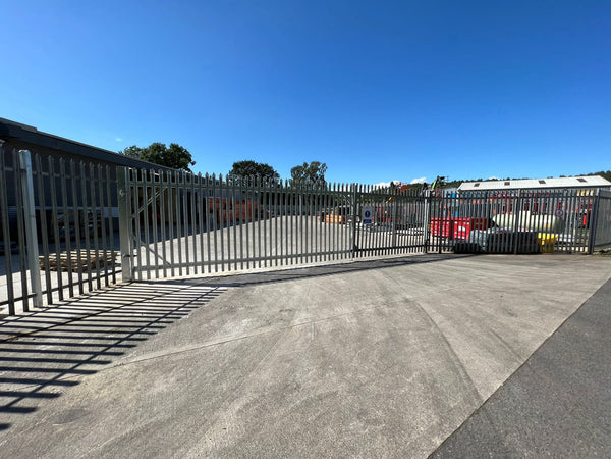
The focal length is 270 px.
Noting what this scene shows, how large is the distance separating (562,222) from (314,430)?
1232 centimetres

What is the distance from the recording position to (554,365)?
9.02 ft

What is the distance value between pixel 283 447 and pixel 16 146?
55.0 ft

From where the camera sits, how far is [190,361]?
9.22 ft

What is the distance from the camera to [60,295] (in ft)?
14.4

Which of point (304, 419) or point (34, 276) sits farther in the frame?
point (34, 276)

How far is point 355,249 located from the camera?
27.3 ft

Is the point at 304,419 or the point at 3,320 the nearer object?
the point at 304,419

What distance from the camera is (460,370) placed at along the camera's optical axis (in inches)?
106

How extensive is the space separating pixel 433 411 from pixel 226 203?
5.50m

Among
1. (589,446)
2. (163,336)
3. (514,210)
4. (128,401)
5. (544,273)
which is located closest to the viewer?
(589,446)

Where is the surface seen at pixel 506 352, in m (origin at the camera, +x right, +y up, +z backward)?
(2.21, -1.35, -3.02)

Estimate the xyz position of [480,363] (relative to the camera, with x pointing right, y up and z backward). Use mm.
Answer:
(1790, -1372, -2816)

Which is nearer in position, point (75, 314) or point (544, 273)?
point (75, 314)

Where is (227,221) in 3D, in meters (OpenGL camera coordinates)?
(-1.80, 0.18, -6.34)

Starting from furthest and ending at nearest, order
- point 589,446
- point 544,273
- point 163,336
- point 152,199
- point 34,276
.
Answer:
point 544,273 > point 152,199 > point 34,276 > point 163,336 > point 589,446

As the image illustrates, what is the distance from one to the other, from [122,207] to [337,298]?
178 inches

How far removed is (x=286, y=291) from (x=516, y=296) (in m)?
4.16

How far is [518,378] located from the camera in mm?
2545

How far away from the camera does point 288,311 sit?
4.20 meters

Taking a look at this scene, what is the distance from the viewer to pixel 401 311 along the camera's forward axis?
420 cm

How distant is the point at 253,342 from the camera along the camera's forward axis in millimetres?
3236

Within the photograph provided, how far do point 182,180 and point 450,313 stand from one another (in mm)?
5516
